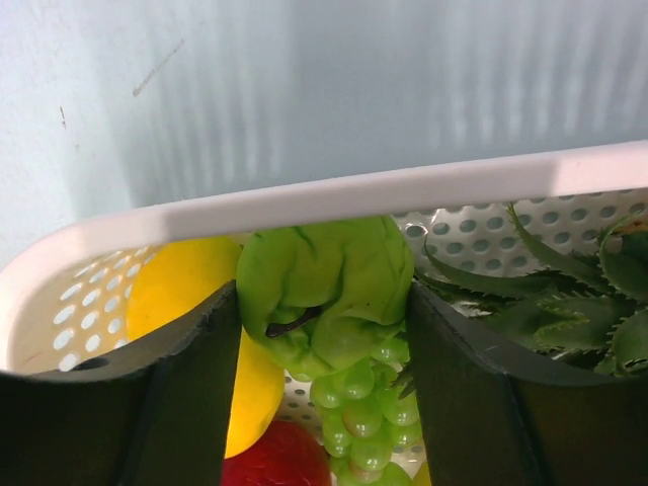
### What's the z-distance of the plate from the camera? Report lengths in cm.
no plate in view

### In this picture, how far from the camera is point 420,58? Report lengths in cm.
approximately 15 cm

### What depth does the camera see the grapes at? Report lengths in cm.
approximately 17 cm

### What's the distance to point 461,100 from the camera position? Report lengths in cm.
approximately 16 cm

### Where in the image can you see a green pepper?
324,273

